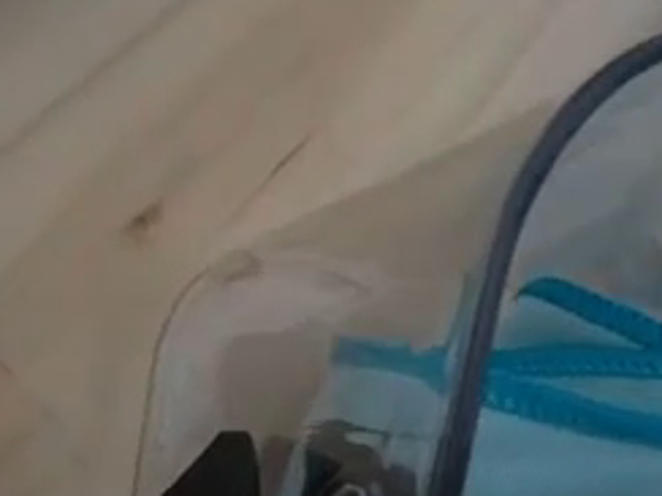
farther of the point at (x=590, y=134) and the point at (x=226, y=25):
point at (x=590, y=134)
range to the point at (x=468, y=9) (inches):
9.9
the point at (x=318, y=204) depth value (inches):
8.3
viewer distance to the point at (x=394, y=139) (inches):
9.0
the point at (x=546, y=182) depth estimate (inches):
9.8
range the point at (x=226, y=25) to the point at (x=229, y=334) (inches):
2.8
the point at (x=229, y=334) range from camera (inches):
7.5
